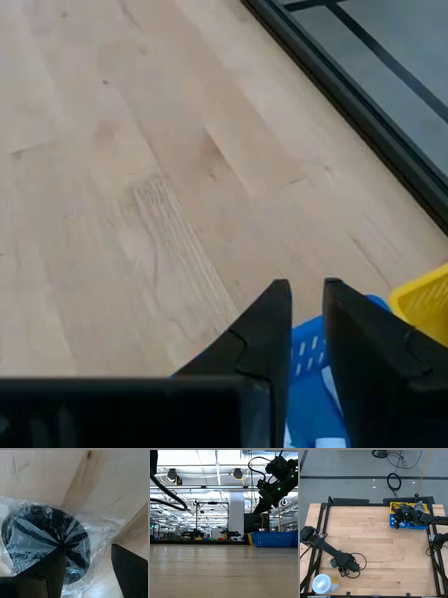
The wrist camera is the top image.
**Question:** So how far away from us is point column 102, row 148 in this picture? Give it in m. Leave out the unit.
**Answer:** 0.312

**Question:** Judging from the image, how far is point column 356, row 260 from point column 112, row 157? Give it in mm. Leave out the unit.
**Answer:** 191

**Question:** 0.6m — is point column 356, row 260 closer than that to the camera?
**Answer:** Yes

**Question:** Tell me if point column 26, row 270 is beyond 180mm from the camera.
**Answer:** Yes

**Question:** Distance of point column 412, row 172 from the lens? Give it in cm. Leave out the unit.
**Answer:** 27.9

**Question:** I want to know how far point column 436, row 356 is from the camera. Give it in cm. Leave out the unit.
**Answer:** 6.0

